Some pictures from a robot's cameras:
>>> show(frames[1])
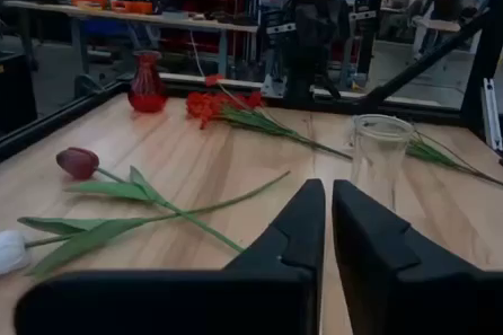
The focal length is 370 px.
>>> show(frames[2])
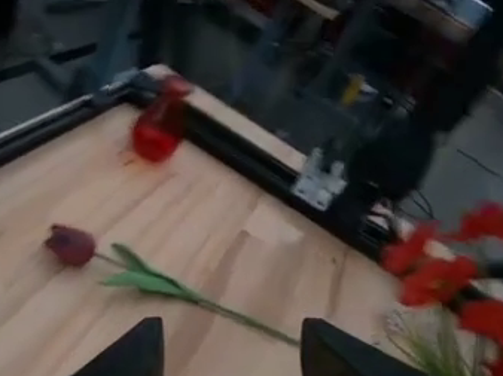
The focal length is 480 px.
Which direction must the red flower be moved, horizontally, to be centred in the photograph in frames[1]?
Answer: right
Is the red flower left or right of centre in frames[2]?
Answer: left
